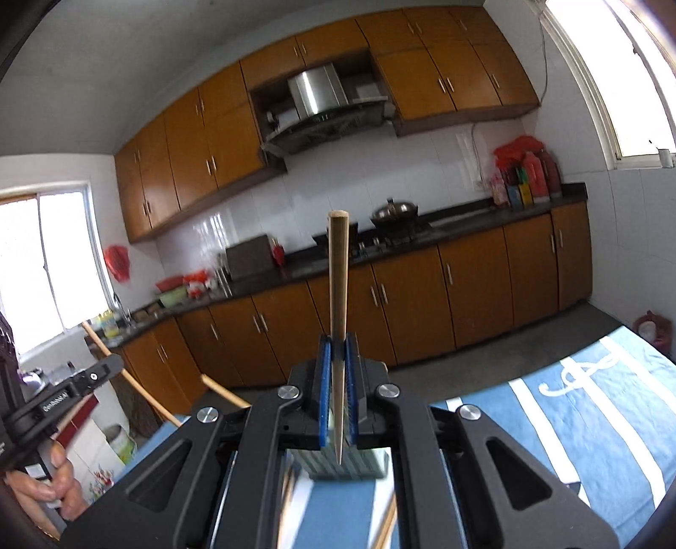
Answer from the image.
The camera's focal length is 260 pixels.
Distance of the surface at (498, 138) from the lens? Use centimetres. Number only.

161

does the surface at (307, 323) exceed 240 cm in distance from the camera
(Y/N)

N

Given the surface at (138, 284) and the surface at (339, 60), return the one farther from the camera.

surface at (138, 284)

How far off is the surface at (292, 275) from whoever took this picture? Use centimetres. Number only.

157

